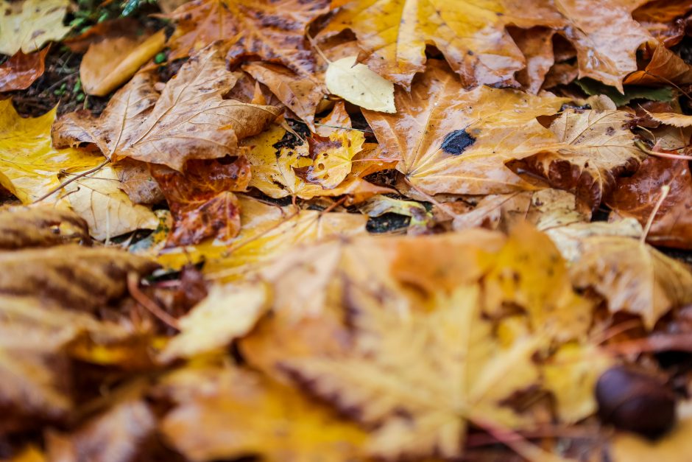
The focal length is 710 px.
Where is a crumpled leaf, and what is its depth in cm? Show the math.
Position in the image: (169, 118)
Edge pixels: (54, 135), (273, 107)
Span in the image = √((273 − 54)² + (135 − 107)²) = 221 px
True span ≈ 12.0 cm
Distance = focal length × true span / span in the image = 710 × 12.0 / 221 = 38.6 cm
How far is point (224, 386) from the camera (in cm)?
26.0
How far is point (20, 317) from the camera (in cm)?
27.0
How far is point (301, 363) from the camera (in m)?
0.253
